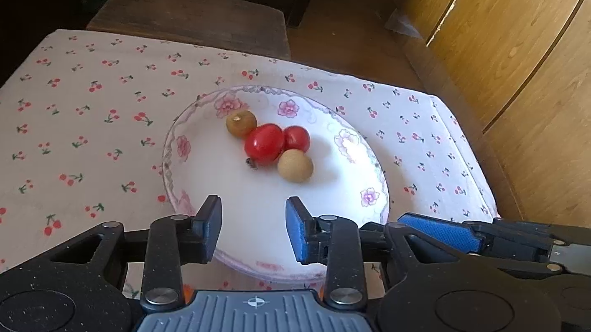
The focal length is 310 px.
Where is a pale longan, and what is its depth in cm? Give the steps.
Position in the image: (295, 165)
Endpoints: (278, 158), (312, 174)
Size in the image = √((312 − 278)² + (174 − 158)²) = 38 px
True size ≈ 3.2 cm
Distance from the camera = focal length × true size / size in the image = 310 × 3.2 / 38 = 26.1 cm
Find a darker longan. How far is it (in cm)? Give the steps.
Position in the image: (240, 123)
Endpoints: (230, 134), (251, 112)
Size in the image = √((251 − 230)² + (134 − 112)²) = 30 px
True size ≈ 2.7 cm
Distance from the camera = focal length × true size / size in the image = 310 × 2.7 / 30 = 27.9 cm
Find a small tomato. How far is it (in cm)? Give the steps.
Position in the image: (296, 138)
Endpoints: (284, 139), (310, 139)
Size in the image = 310 − 284 = 26 px
True size ≈ 2.3 cm
Distance from the camera = focal length × true size / size in the image = 310 × 2.3 / 26 = 27.4 cm
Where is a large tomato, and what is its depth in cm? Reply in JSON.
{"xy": [263, 143], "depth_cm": 25.6}
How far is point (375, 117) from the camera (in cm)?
37.1
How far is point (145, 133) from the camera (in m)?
0.27
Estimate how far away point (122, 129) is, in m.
0.26
